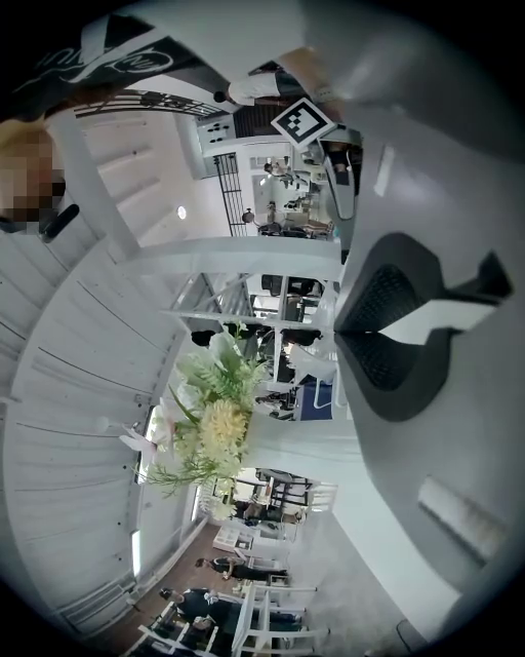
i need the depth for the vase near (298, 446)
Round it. The camera is 16 centimetres from the vase near (298, 446).
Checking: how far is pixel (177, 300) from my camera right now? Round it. I'd say 125 centimetres.
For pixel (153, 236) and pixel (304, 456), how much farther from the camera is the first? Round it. 365 centimetres farther.
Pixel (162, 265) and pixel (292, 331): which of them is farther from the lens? That's pixel (162, 265).
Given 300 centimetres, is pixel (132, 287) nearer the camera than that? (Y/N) Y
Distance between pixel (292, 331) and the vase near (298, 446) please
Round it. About 90 centimetres apart.
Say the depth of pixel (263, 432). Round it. Looks like 17 centimetres.
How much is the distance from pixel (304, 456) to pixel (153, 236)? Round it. The distance is about 586 centimetres.
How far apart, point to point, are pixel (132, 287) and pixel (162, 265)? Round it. 83 centimetres
